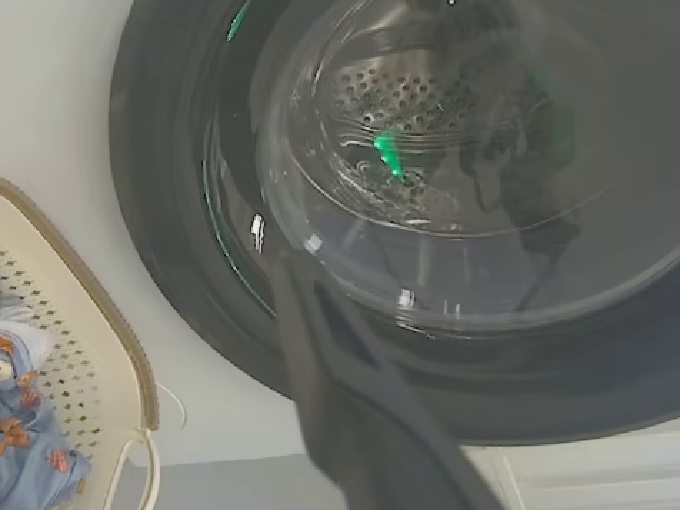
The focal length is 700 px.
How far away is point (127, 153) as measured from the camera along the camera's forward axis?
0.429 metres

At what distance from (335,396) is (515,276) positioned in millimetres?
495

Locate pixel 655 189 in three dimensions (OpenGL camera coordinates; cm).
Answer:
(19.7, 4.5, -51.3)

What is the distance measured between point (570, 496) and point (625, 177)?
165.8cm

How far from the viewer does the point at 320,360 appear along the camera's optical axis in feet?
0.293

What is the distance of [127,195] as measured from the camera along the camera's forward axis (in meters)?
0.453

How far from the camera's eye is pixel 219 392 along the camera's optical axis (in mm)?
646

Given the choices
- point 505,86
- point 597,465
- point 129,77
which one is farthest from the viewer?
point 597,465

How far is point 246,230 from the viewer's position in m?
0.485

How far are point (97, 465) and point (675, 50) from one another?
19.31 inches

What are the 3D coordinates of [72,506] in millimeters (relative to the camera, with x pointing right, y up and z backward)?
(-203, -196, -538)

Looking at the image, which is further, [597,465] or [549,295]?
[597,465]

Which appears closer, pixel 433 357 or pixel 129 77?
pixel 129 77

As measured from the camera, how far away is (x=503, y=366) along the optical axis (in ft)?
1.850

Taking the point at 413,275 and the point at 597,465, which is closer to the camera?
the point at 413,275

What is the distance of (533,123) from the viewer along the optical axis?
1.637 ft

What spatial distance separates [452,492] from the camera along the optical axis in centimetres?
7.5

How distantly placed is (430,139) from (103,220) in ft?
0.793

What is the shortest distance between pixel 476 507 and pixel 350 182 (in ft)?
1.528

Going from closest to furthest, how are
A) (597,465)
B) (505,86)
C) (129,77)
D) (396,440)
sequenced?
(396,440), (129,77), (505,86), (597,465)

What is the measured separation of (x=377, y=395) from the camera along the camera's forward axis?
8.4 cm

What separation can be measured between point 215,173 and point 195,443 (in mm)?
353

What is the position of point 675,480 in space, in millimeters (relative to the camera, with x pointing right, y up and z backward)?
(746, -510, -1942)
